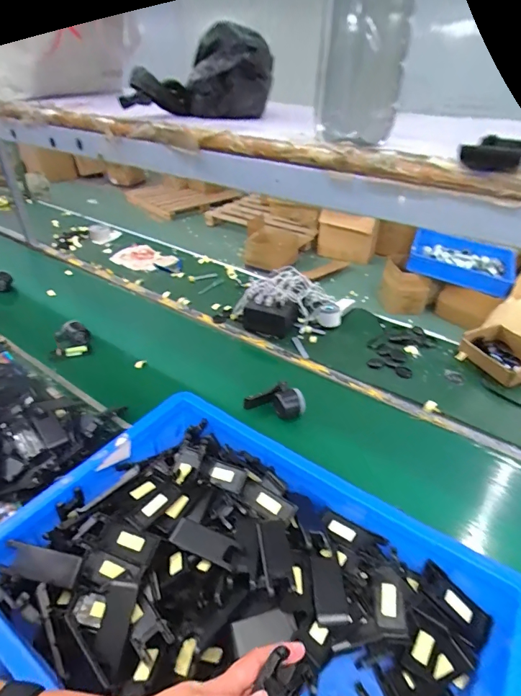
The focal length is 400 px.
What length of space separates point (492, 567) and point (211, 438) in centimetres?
45.3

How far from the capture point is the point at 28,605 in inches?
17.44

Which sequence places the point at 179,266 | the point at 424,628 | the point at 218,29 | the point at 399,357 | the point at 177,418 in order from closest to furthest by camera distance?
the point at 218,29 < the point at 424,628 < the point at 177,418 < the point at 399,357 < the point at 179,266

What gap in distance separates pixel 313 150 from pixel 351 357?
0.80 m

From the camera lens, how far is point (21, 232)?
2.01 metres

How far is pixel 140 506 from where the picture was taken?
1.963 feet

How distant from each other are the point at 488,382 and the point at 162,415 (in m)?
0.81

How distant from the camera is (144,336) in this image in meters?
1.57

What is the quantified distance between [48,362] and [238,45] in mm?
992

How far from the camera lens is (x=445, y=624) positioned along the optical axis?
52.6cm

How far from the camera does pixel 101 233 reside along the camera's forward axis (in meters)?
1.82

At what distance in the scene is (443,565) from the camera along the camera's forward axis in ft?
1.82

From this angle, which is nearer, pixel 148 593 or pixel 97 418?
pixel 148 593

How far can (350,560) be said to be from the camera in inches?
21.79

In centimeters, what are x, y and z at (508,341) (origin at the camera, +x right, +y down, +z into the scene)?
(66.4, -1.6, 107.3)

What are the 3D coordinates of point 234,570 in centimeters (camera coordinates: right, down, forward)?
(-3.4, 29.4, 53.0)

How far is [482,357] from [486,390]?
10.1cm

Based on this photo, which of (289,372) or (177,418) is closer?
(177,418)

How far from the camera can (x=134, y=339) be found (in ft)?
5.27

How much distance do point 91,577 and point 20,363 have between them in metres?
0.71

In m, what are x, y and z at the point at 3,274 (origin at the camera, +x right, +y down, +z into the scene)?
(-0.923, -0.262, 1.436)

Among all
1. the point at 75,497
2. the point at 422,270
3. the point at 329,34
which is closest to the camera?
the point at 329,34

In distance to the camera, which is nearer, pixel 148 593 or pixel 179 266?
pixel 148 593
